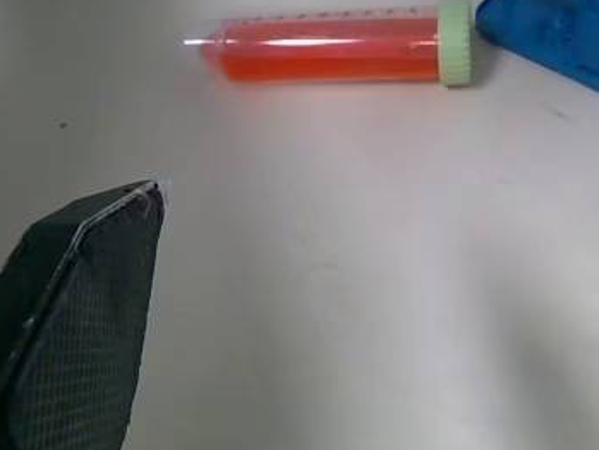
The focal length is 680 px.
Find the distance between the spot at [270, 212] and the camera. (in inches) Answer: About 9.5 in
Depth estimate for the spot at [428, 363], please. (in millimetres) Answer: About 201 mm
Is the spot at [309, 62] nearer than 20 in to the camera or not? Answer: Yes
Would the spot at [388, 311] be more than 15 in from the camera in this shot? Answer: No
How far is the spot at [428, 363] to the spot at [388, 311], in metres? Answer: About 0.020 m
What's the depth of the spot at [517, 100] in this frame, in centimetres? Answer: About 25.4 cm
